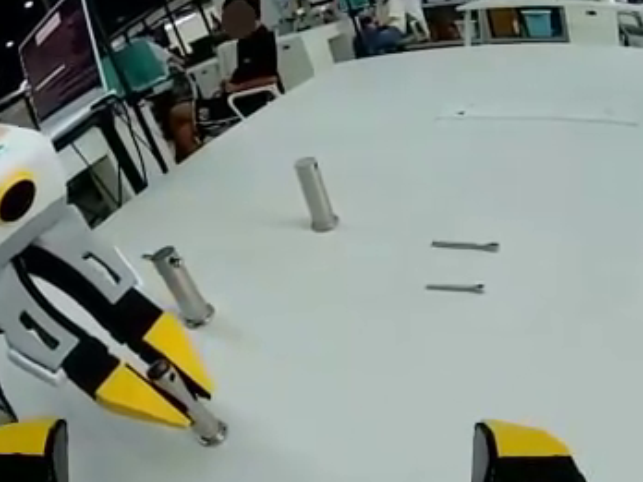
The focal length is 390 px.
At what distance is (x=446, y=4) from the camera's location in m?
4.570

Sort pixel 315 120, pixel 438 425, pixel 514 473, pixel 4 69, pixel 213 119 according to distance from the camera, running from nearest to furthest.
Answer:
pixel 514 473 → pixel 438 425 → pixel 315 120 → pixel 213 119 → pixel 4 69

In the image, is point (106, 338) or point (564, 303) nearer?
point (564, 303)

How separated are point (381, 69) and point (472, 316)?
814mm

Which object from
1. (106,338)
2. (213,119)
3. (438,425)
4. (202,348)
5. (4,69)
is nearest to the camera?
(438,425)

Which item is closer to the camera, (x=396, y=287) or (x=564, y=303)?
(x=564, y=303)

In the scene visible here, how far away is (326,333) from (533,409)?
0.452 ft

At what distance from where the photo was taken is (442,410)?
0.180 metres

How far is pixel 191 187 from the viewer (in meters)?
0.556

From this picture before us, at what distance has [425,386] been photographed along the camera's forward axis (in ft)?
0.640

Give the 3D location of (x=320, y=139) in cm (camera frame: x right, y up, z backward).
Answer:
(0.2, 15.0, -56.6)

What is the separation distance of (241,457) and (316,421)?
45mm

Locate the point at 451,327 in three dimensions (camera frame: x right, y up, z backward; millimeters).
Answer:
(80, -51, -223)

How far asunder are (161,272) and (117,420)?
0.111 metres

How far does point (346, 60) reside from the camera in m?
3.845

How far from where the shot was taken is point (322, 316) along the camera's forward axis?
26.1 cm

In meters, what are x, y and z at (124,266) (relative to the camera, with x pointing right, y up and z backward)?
(-0.103, -0.013, -0.187)

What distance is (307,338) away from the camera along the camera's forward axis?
248mm

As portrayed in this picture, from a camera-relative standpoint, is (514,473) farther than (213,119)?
No

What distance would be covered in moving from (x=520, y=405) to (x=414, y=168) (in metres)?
0.284

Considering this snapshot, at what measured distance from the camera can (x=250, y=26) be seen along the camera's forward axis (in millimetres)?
2147

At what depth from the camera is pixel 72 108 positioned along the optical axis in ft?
2.136

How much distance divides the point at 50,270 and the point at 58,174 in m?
0.058
